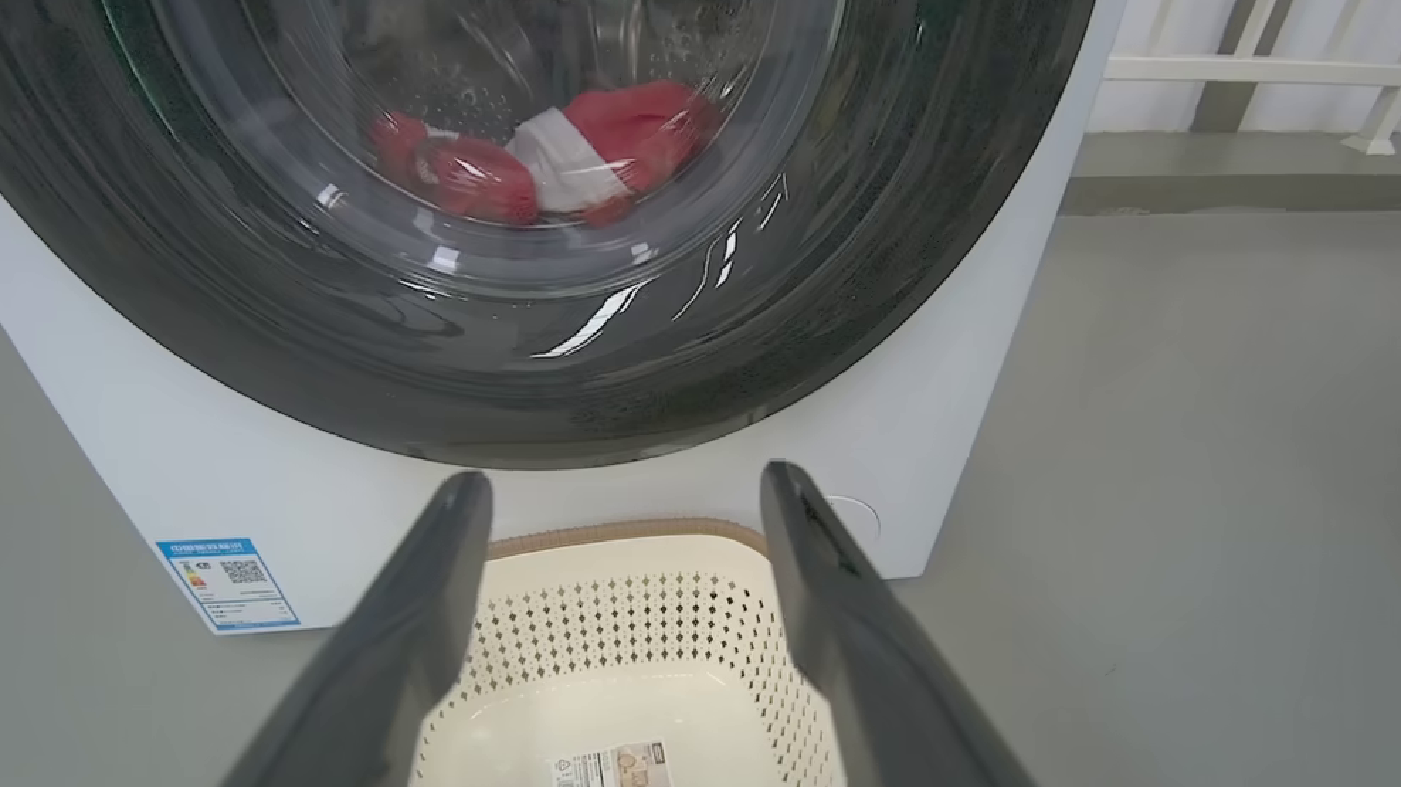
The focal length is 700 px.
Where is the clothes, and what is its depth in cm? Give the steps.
Pixel: (630, 125)
Endpoints: (398, 181), (703, 144)
Apparent size = √((703 − 398)² + (181 − 144)²) = 307 px
Physical size ≈ 18.7 cm
Depth = focal length × physical size ÷ apparent size = 700 × 18.7 ÷ 307 = 42.6 cm
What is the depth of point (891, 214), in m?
0.33
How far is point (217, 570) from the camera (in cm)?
48.7
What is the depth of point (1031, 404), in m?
0.78
